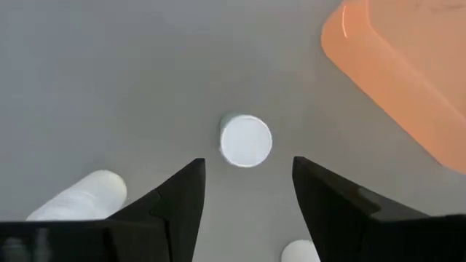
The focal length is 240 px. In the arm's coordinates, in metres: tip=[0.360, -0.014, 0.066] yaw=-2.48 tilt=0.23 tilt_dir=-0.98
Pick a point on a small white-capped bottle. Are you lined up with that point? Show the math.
Small white-capped bottle: at (247, 140)
Going straight down, the gripper lands at: (253, 162)
Error right in the image ≈ -0.004 m
Error up in the image ≈ 0.012 m
Image right, in the arm's axes = (cos(yaw), sin(yaw)) = (cos(-2.48), sin(-2.48)) = (-0.789, -0.614)
Image up, in the arm's axes = (-sin(yaw), cos(yaw)) = (0.614, -0.789)
Move = error right × image right + error up × image up = -0.004 × (-0.789, -0.614) + 0.012 × (0.614, -0.789) = (0.011, -0.007) m
New position = tip + move = (0.360, -0.014) + (0.011, -0.007) = (0.371, -0.021) m
Distance to move = √(0.011² + (-0.007)²) = 0.013 m
Lined up (within 0.02 m)? 0.013 < 0.02, so yes
